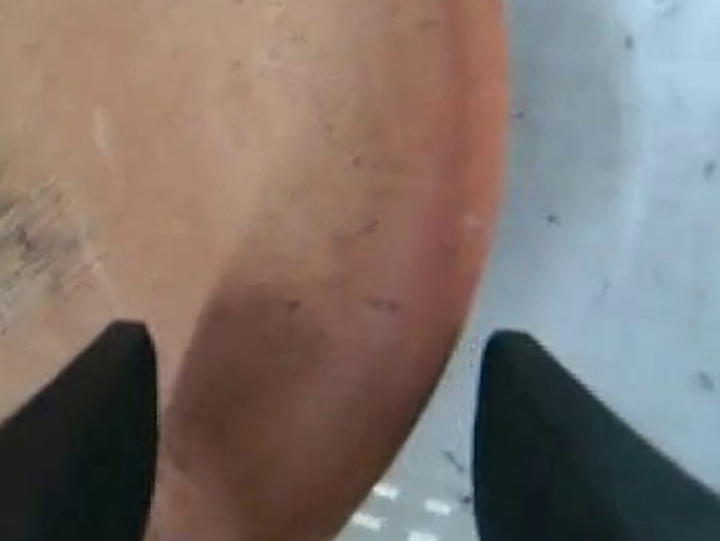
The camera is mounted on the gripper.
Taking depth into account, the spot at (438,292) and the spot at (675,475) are 1.6 in apart.
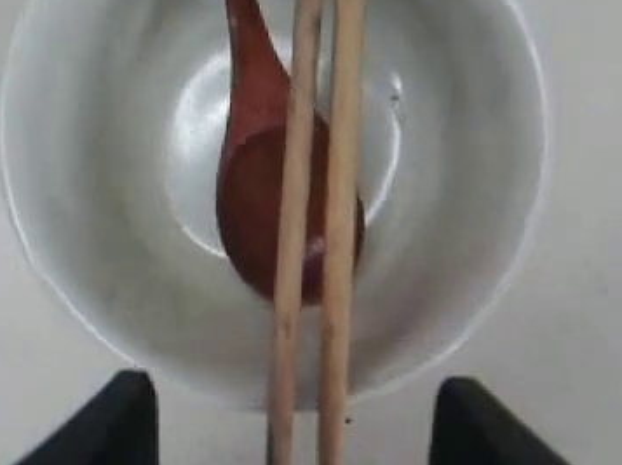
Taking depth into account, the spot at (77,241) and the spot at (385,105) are 3.9 in apart.
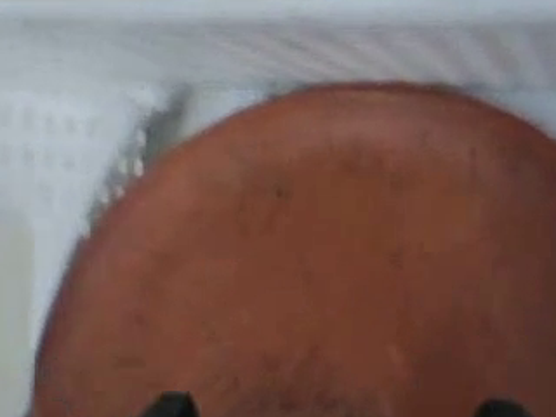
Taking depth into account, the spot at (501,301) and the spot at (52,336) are 4.7 in apart.
